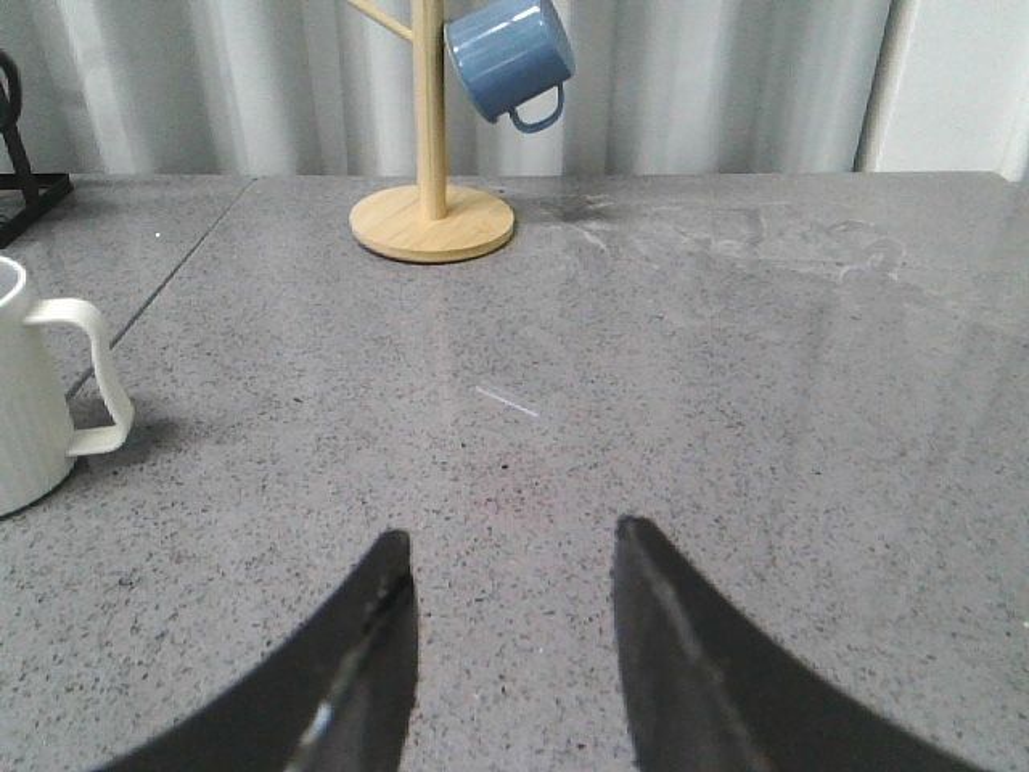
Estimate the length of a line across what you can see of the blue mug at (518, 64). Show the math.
True size ≈ 7.8 cm
Opposite edges: (466, 89), (568, 41)
Size in the image = √((568 - 466)² + (89 - 41)²) = 113 px
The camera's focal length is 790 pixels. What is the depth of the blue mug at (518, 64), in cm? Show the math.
Distance from the camera = focal length × true size / size in the image = 790 × 7.8 / 113 = 54.5 cm
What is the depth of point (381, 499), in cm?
36.0
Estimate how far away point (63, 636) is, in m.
0.297
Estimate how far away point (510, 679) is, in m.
0.282
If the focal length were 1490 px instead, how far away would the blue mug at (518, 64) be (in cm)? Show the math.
Distance from the camera = focal length × true size / size in the image = 1490 × 7.8 / 113 = 102.8 cm
